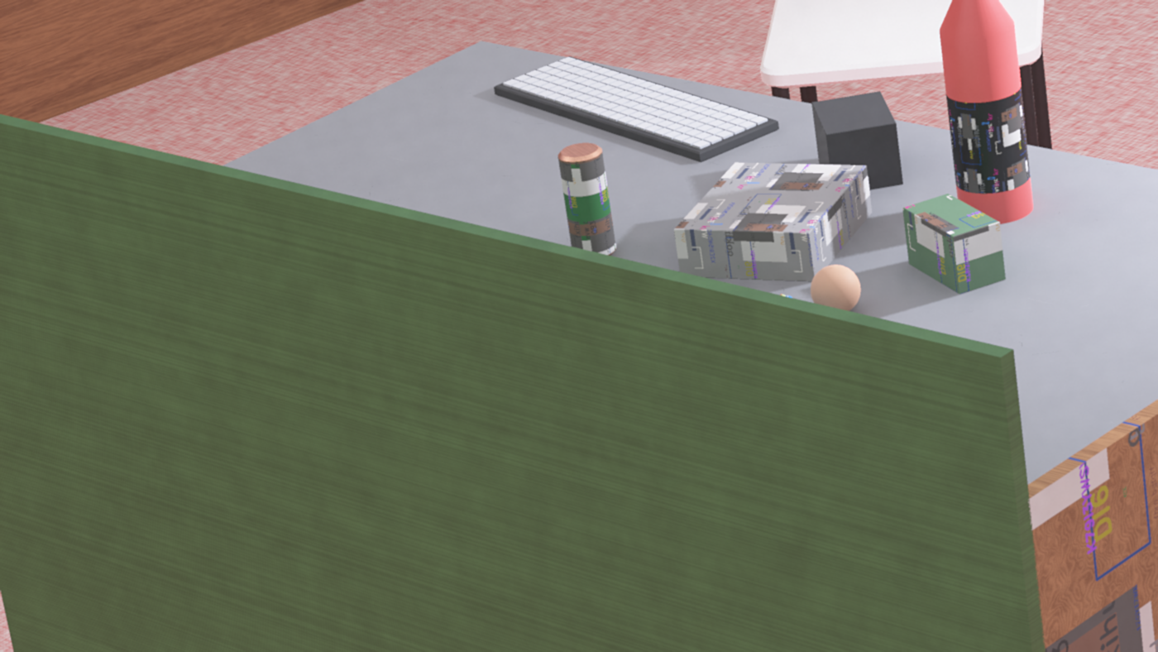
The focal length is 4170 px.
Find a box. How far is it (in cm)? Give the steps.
Location: (773, 221)
Edges: (683, 219), (862, 224)
Apparent size = √((862 - 683)² + (224 - 219)²) = 179 px
Real size ≈ 21.9 cm
Distance = focal length × real size / apparent size = 4170 × 21.9 / 179 = 510.2 cm
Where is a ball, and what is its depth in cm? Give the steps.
Location: (835, 287)
Edges: (812, 280), (859, 291)
Apparent size = √((859 - 812)² + (291 - 280)²) = 48 px
Real size ≈ 5.4 cm
Distance = focal length × real size / apparent size = 4170 × 5.4 / 48 = 469.1 cm
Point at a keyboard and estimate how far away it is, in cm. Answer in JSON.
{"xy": [637, 108], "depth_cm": 538.1}
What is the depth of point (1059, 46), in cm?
777.7
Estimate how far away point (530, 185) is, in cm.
523.1
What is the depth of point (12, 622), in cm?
532.7
